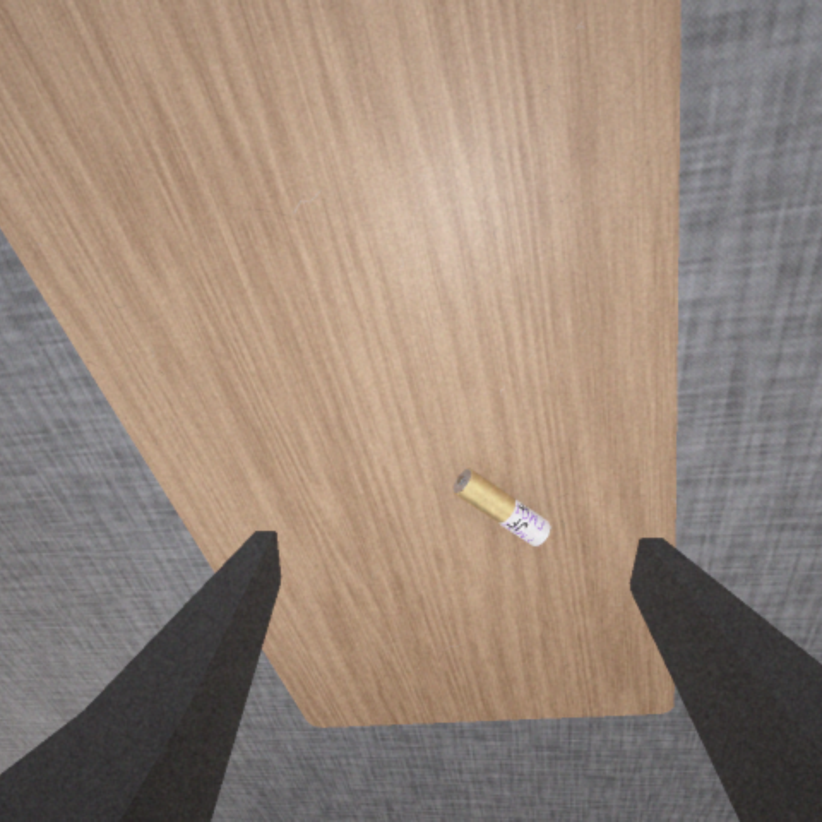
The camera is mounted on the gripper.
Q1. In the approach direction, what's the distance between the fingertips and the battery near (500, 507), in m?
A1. The battery near (500, 507): 0.118 metres.

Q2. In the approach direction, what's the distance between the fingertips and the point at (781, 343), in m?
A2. The point at (781, 343): 0.114 metres.

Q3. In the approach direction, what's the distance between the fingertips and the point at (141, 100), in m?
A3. The point at (141, 100): 0.117 metres.

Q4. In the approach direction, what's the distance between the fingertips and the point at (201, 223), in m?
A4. The point at (201, 223): 0.122 metres.

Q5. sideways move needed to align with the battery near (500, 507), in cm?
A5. Should be 3.3 centimetres to the right.

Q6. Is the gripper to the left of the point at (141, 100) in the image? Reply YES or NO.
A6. NO.

